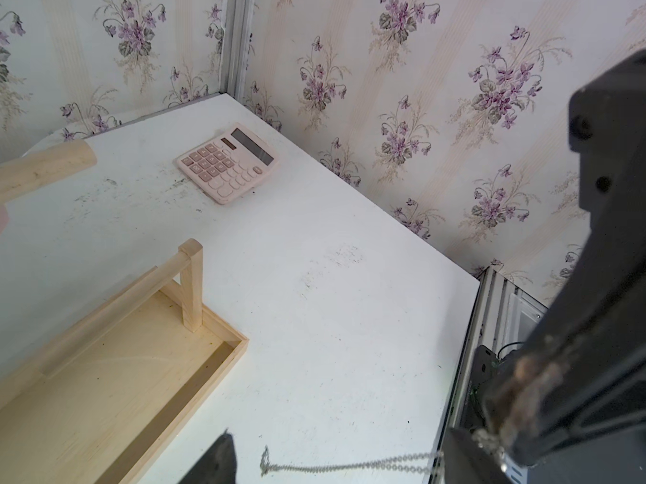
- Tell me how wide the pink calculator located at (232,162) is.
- 15 cm.
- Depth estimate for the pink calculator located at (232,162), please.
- 59 cm.
